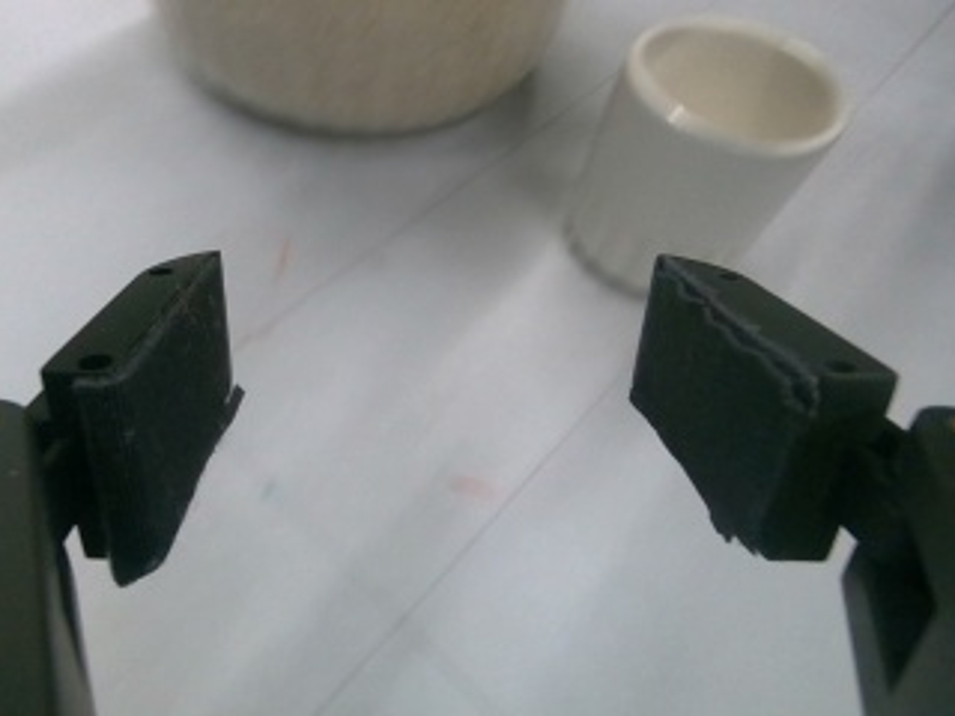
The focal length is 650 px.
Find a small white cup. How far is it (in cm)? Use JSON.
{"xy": [726, 108], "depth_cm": 21.8}
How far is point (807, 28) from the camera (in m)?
0.335
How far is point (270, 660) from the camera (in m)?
0.157
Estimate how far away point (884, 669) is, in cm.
6.4
